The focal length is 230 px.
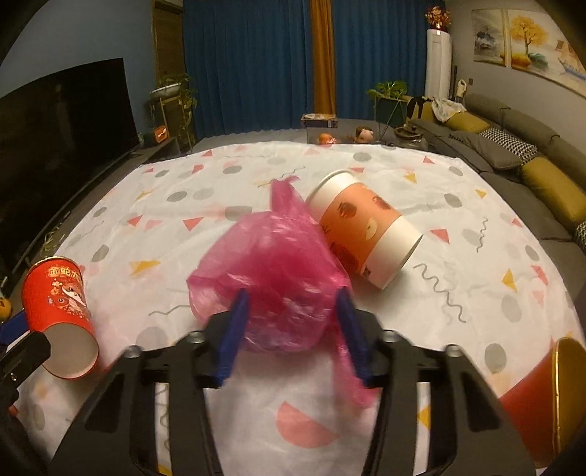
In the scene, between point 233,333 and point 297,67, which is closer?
point 233,333

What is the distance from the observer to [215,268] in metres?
0.115

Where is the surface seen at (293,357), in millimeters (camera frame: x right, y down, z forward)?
(1, 76, 132)

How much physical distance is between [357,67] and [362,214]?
3136 millimetres

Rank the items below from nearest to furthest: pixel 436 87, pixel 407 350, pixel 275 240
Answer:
pixel 407 350, pixel 275 240, pixel 436 87

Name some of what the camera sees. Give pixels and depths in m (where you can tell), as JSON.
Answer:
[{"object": "dark TV", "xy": [62, 135]}, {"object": "grey sofa", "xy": [557, 155]}, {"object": "cloth", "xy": [457, 205], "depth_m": 0.253}, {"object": "crumpled pink plastic bag", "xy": [274, 264], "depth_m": 0.108}, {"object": "orange-and-white paper cup", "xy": [363, 226], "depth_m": 0.145}]

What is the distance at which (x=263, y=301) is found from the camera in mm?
110

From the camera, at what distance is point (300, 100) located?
101.46 inches

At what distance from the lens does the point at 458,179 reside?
1.031ft

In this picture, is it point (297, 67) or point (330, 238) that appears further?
point (297, 67)

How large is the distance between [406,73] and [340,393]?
3489 mm

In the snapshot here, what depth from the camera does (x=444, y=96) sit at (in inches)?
79.17

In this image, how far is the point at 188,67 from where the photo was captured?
7.134 feet

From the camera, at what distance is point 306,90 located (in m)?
2.483

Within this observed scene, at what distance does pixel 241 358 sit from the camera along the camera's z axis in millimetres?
132

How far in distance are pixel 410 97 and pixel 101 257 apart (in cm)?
289.5

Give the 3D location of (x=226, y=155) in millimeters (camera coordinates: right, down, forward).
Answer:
(-128, -165, 408)

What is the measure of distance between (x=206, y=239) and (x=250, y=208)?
0.219ft
